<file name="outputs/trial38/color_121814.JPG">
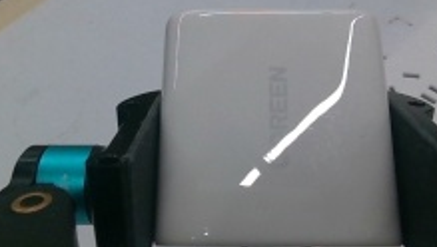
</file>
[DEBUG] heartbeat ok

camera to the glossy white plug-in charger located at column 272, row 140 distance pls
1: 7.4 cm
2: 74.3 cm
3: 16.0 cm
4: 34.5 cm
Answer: 1
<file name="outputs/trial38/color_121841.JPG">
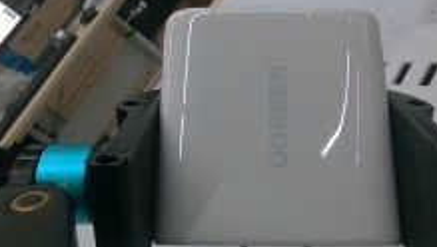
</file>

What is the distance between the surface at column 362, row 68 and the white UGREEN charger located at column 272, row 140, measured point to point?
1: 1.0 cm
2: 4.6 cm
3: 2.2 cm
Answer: 3
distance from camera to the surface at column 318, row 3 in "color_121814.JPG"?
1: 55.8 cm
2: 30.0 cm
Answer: 2
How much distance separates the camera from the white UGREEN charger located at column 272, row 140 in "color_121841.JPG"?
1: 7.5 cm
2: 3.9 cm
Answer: 1
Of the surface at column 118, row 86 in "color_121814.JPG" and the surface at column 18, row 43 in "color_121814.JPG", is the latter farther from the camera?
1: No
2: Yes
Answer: 2
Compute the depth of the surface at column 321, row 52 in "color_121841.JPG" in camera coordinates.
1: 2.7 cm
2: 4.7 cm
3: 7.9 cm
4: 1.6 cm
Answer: 3
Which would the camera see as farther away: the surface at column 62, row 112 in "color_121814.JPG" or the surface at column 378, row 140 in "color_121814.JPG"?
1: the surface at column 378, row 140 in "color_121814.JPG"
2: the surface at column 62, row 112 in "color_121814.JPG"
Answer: 2
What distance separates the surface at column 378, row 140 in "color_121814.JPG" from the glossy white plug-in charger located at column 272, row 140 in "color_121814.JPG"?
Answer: 1.9 cm
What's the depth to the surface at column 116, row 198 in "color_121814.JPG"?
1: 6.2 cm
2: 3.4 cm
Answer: 1
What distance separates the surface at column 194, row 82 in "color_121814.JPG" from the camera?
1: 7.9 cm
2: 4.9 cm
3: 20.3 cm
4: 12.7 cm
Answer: 1
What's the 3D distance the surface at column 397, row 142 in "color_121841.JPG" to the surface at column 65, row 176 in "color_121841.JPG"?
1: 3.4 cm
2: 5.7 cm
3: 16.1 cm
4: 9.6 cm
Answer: 2
